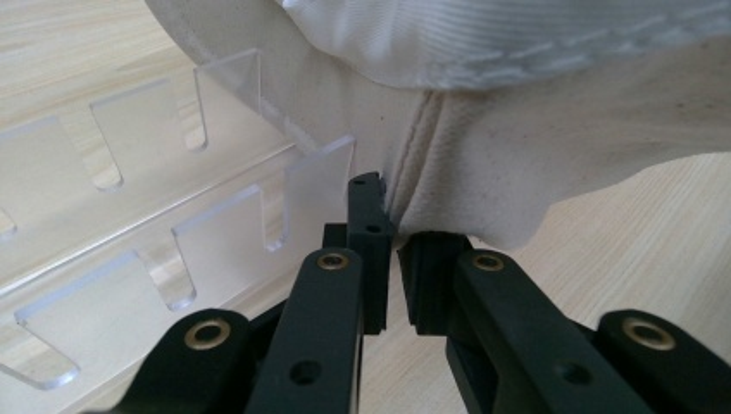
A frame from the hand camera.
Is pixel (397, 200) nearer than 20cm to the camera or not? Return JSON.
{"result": true}
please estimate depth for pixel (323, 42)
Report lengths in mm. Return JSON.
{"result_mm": 104}
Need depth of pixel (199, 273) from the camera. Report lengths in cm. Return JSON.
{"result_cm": 12.9}
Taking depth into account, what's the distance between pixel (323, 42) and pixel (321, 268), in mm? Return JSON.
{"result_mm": 65}
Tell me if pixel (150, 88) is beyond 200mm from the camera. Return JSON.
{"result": false}
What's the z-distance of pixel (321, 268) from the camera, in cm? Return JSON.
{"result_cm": 7.4}
